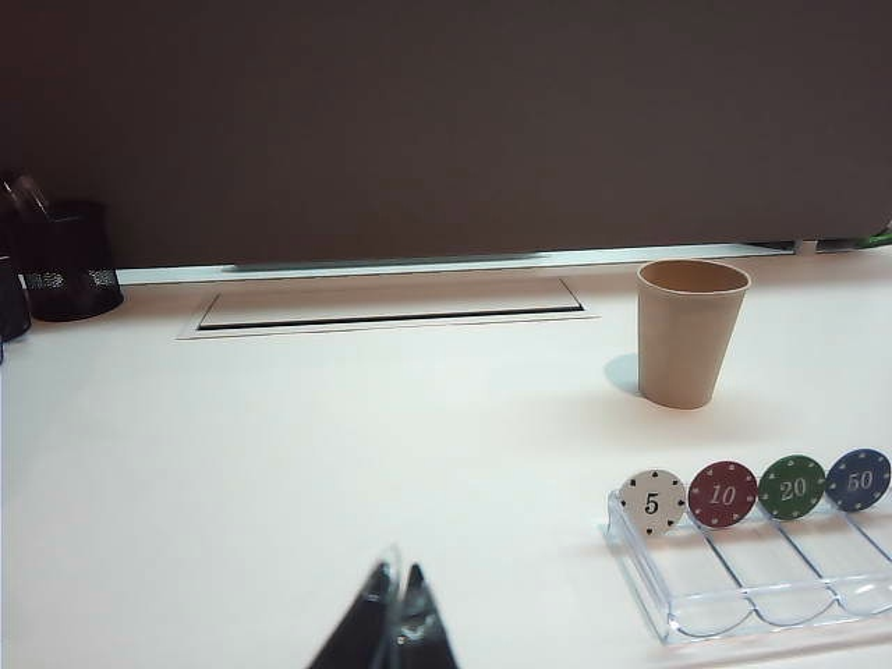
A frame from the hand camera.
> what's the side-to-side gap from the fingers to the tan paper cup
Don't use digits.
right by sixteen centimetres
> For the rack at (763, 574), what's the left/right correction for the gripper? Don't use digits.
right by sixteen centimetres
> Estimate the camera's range to the rack. Don't use digits.
thirty-two centimetres
